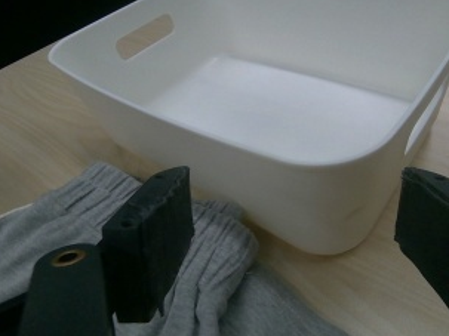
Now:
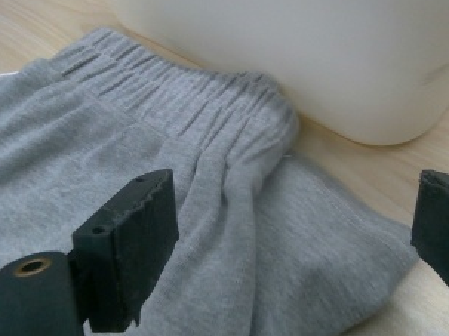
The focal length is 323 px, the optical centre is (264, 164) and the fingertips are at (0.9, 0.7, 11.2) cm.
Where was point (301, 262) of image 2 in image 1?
out of view
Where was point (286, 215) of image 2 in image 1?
[247, 329]
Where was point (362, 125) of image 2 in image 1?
[308, 242]
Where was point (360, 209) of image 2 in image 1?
[309, 316]
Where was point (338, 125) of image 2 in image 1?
[291, 239]
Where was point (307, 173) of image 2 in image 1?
[266, 287]
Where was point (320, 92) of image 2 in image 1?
[273, 218]
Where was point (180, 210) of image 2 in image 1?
[162, 331]
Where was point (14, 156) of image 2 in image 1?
[22, 283]
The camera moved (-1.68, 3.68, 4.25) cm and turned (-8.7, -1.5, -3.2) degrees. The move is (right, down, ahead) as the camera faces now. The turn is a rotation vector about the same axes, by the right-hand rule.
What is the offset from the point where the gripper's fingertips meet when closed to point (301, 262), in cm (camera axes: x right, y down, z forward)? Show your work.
In image 1: out of view, so can't triangulate
Estimated depth ≈ 10.1 cm
Right of the camera = (x - centre x) × depth / focal length = (301 - 264) × 10.1 / 323 = 1.2 cm
Down from the camera = (y - centre y) × depth / focal length = (262 - 164) × 10.1 / 323 = 3.1 cm
Offset = (right, down, depth) - fingertips = (1.2, 3.1, 10.1) - (0.9, 0.7, 11.2) = (0.3, 2.4, -1.1) cm
Would closing now pinch that exact spot? no
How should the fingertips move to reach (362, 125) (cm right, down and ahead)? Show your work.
In image 1: (308, 242)
Lens distortion: small
Without the rotation = (308, 242) rotated by (8.7, 1.5, 3.2) degrees = (312, 194)
Disparity in y = 194 - 125 = 69 px
Pixels from centre = 194 - 164 = 30 px
Depth = (focal length × move down - pixels from centre × move ahead) / disparity = (323 × 3.68 - 30 × 4.25) / 69 = (1188.64 - 127.5) / 69 = 1061.14 / 69 = 15.4 cm
Right of the camera = (x - centre x) × depth / focal length = (362 - 264) × 15.4 / 323 = 4.7 cm
Down from the camera = (y - centre y) × depth / focal length = (125 - 164) × 15.4 / 323 = -1.9 cm
Offset = (right, down, depth) - fingertips = (4.7, -1.9, 15.4) - (0.9, 0.7, 11.2) = (3.8, -2.6, 4.2) cm
Would closing now pinch that exact spot? no
